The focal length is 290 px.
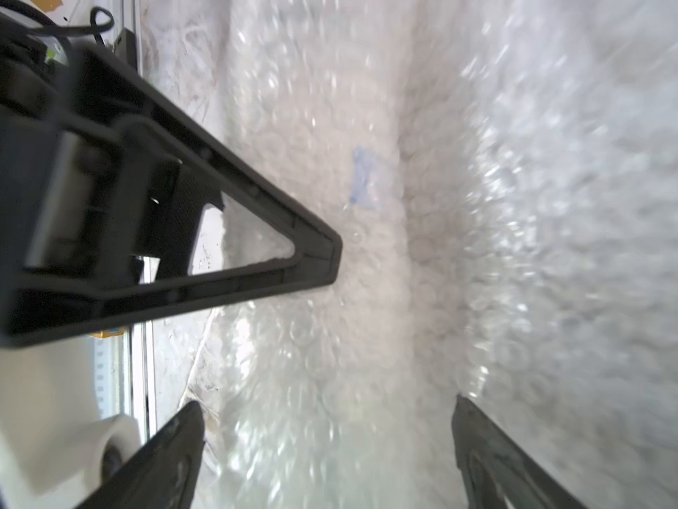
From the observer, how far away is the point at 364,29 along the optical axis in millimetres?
154

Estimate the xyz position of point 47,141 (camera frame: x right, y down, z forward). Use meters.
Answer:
(-0.063, -0.022, 0.058)

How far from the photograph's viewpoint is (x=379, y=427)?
13.5cm

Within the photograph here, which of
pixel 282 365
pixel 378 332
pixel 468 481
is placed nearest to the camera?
pixel 468 481

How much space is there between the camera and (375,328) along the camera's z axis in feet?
0.456

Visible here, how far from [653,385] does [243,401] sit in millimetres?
192

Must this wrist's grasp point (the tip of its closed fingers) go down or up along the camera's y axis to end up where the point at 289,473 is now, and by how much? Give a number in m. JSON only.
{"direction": "down", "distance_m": 0.066}

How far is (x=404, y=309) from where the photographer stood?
132 millimetres

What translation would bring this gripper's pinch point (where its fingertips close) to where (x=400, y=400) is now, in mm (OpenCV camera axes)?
(31, 12, 35)

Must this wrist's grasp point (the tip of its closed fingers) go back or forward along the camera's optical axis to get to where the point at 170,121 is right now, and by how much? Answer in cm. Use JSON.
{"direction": "back", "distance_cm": 2.0}

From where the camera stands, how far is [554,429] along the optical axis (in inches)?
4.00

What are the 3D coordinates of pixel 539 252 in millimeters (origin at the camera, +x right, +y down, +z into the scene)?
(73, -1, 107)

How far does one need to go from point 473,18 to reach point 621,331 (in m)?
0.126

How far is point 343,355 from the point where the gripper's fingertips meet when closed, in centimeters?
5.2

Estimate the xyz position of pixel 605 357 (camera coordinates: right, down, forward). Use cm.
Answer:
(8.6, 3.1, 9.6)

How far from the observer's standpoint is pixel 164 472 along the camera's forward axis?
7.2 cm

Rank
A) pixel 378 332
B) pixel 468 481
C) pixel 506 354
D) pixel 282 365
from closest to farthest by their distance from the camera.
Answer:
pixel 468 481
pixel 506 354
pixel 378 332
pixel 282 365

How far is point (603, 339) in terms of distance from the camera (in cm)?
9.7

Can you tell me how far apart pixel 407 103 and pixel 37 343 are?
0.153 meters

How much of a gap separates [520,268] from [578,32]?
0.082 m

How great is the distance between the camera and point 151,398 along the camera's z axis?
0.247m

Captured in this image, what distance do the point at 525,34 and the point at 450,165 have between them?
5.2cm

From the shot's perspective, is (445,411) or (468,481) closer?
(468,481)

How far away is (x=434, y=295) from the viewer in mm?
126

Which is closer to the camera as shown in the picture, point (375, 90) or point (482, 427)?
point (482, 427)

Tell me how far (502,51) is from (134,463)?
0.176 m

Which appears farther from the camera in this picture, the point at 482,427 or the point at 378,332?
the point at 378,332
